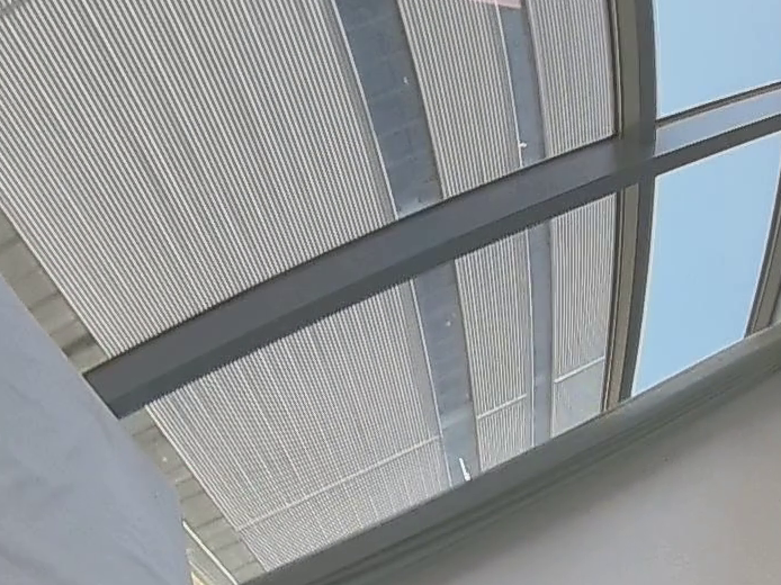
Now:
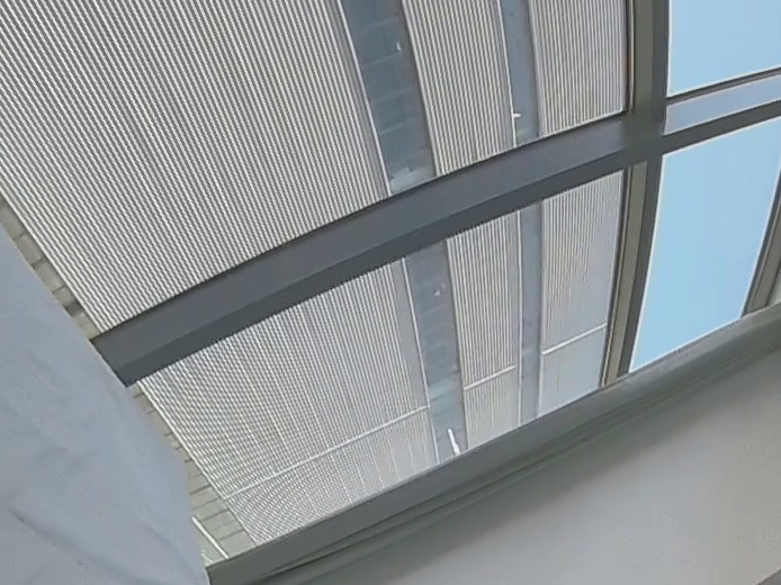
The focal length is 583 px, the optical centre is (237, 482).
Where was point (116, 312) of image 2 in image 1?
[124, 338]
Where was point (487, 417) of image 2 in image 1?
[500, 445]
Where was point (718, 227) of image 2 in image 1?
[715, 248]
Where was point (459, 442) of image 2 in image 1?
[470, 469]
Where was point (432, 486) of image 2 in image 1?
[430, 516]
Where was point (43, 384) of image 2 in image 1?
[26, 416]
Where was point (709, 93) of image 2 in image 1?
[701, 113]
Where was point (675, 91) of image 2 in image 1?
[665, 112]
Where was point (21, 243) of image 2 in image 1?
[14, 278]
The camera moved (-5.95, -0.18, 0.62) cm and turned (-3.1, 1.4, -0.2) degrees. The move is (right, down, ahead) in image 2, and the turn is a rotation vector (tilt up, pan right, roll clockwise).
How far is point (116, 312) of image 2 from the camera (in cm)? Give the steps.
Same point in image 1: (124, 338)
Lens distortion: small
Corrected for the turn = (124, 338) rotated by (3.1, -1.4, 0.2) degrees = (108, 303)
Disparity in y = 303 - 312 = -9 px, too small to triangulate
Estimated depth ~ 143.8 cm
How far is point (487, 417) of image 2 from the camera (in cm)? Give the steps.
Same point in image 1: (500, 445)
Lens distortion: too large to triangulate
Estimated depth ~ 203.6 cm
